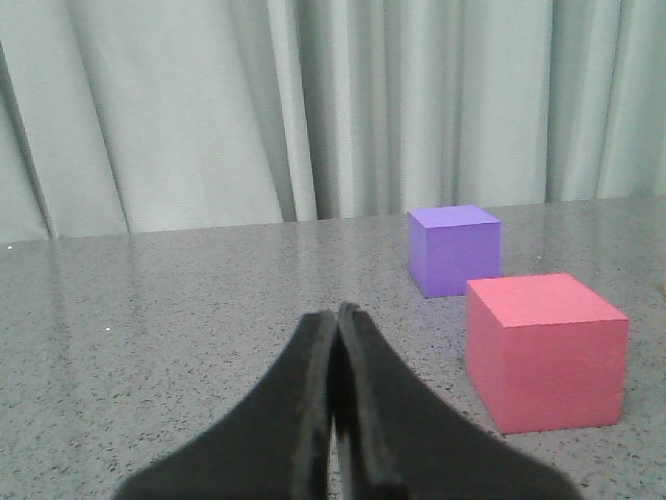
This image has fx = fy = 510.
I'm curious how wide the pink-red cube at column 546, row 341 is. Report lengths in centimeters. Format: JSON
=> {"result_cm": 8.3}
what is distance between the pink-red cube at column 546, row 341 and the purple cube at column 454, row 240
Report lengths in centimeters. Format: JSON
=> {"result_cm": 16.7}
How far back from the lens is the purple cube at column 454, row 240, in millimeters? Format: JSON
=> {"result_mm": 404}
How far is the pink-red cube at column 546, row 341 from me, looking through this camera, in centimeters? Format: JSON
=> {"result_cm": 24.3}
